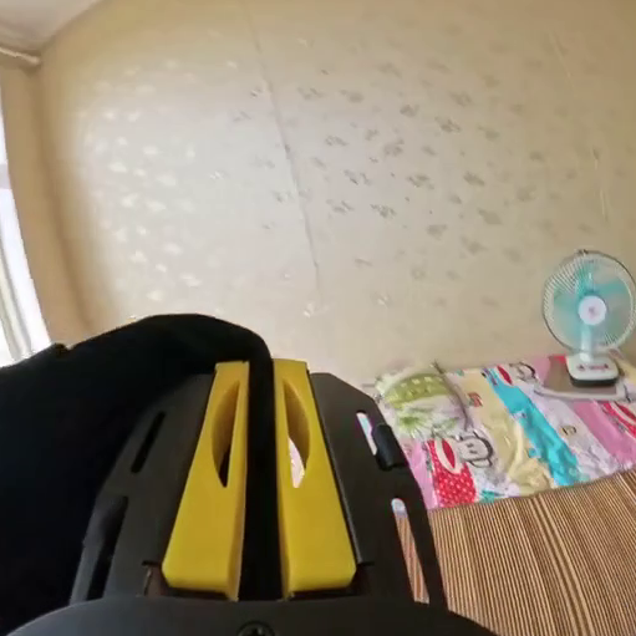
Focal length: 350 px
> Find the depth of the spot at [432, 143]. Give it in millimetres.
1266
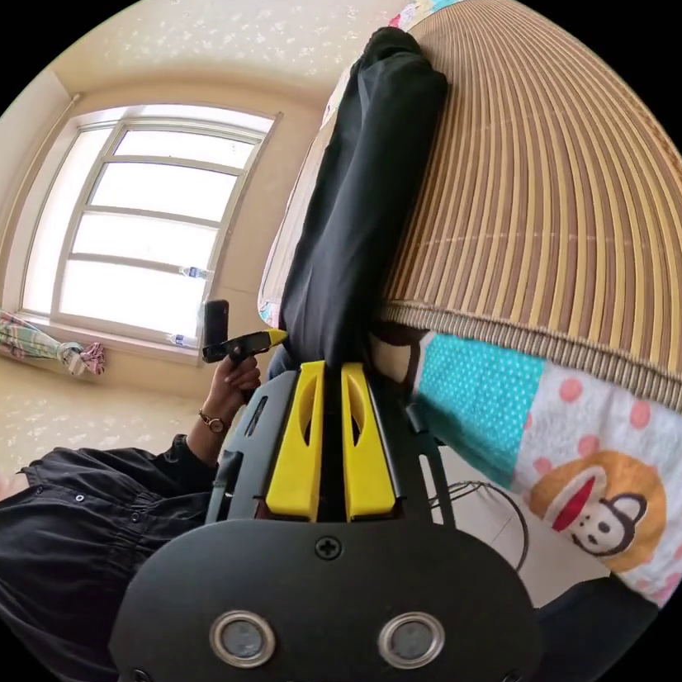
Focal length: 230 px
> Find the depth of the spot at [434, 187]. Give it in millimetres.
125
